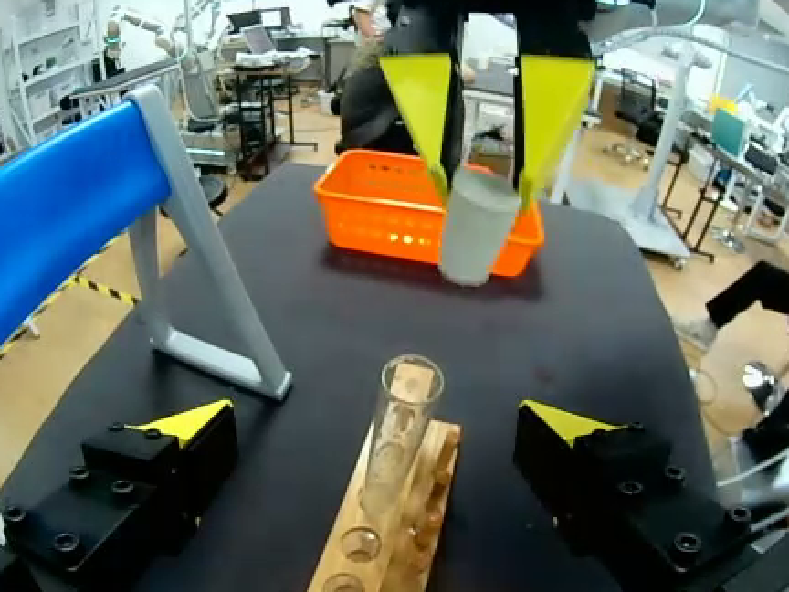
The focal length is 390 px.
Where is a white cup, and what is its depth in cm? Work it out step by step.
Location: (481, 229)
Endpoints: (443, 219), (506, 238)
Apparent size = sqrt((506 - 443)^2 + (238 - 219)^2) = 66 px
Real size ≈ 1.7 cm
Depth = focal length * real size / apparent size = 390 * 1.7 / 66 = 10.0 cm
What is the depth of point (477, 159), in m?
2.249
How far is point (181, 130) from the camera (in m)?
2.378
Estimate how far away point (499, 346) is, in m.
0.398
